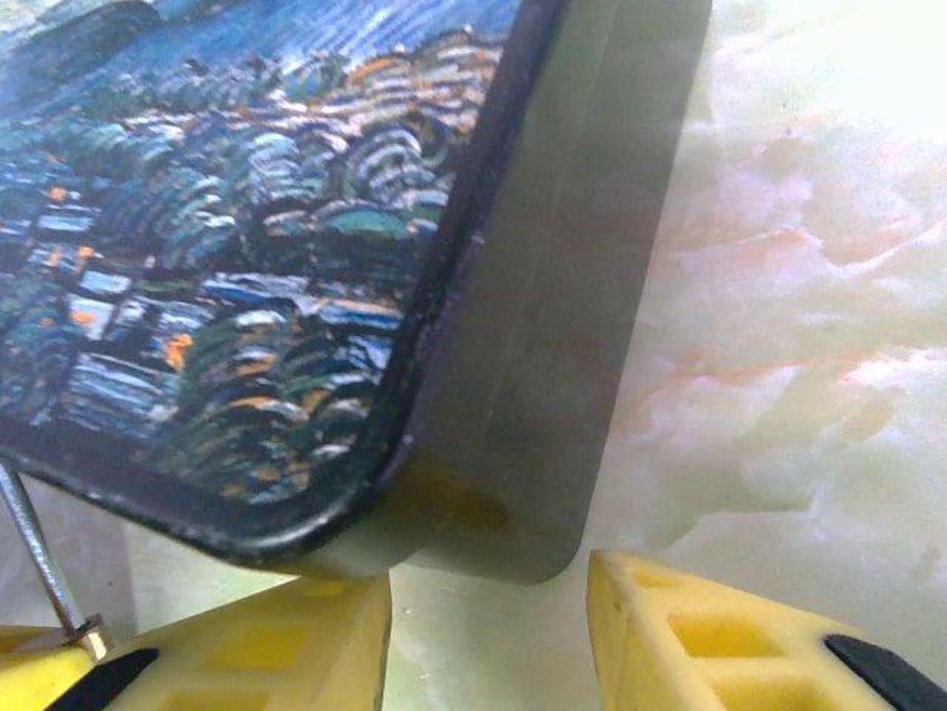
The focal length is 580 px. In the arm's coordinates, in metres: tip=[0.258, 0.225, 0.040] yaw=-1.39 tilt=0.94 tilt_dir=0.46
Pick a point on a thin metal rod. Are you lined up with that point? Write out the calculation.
Thin metal rod: pixel (61, 596)
Going straight down, the gripper lands at: (488, 582)
Offset right in the picture ~ -0.109 m
Offset up in the picture ~ 0.002 m
Picture right, in the arm's axes = (cos(yaw), sin(yaw)) = (cos(-1.39), sin(-1.39)) = (0.180, -0.984)
Picture up, in the arm's axes = (-sin(yaw), cos(yaw)) = (0.984, 0.180)
Move = offset right * picture right + offset up * picture up = -0.109 * (0.180, -0.984) + 0.002 * (0.984, 0.180) = (-0.018, 0.108) m
New position = tip + move = (0.258, 0.225) + (-0.018, 0.108) = (0.240, 0.333) m
Length of the move = sqrt((-0.018)**2 + 0.108**2) = 0.109 m
Lined up (within 0.02 m)? 0.109 >= 0.02, so no
